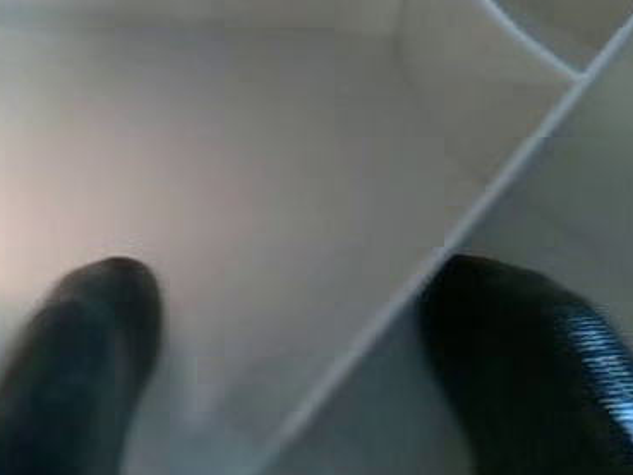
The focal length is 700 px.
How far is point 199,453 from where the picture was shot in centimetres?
9.6

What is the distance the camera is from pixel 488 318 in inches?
3.31

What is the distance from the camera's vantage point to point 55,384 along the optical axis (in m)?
0.06

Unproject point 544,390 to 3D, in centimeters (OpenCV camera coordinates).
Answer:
(2.3, 1.5, 7.4)

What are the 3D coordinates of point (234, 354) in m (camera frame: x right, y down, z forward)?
(-0.012, 0.017, 0.103)

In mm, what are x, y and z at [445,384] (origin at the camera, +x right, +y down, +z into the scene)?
(16, 19, 93)

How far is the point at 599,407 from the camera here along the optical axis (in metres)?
0.07

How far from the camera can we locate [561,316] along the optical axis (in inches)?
3.04

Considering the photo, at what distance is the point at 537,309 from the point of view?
0.08 m

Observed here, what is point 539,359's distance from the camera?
0.08 metres

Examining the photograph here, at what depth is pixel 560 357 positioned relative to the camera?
74 millimetres

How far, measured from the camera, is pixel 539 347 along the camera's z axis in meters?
0.08
